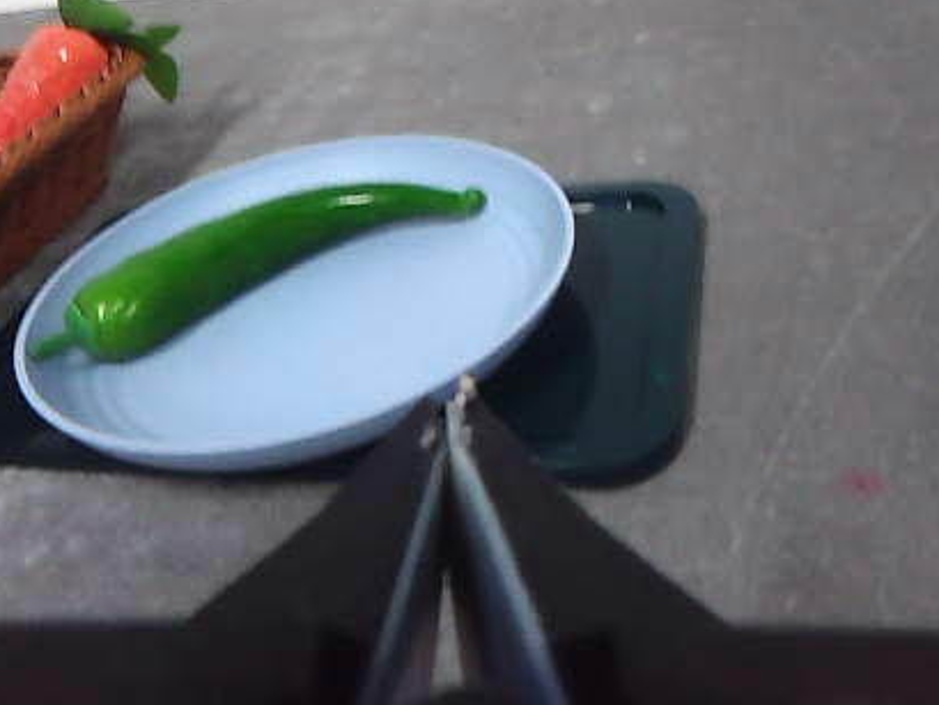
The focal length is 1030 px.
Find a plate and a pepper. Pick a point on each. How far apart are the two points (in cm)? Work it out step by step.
Plate: pixel (315, 359), depth ≈ 35.8 cm
Pepper: pixel (136, 306), depth ≈ 36.5 cm
Gap in the image plane ≈ 6.6 cm
Depth gap = 36.5 − 35.8 = 0.7 cm
Total distance = √(gap in the image plane² + depth gap²) = √(6.6² + 0.7²) = 6.6 cm
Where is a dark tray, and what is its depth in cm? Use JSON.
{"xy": [595, 389], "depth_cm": 32.2}
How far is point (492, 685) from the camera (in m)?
0.099
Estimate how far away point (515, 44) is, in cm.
58.7
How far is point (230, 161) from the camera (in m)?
0.525
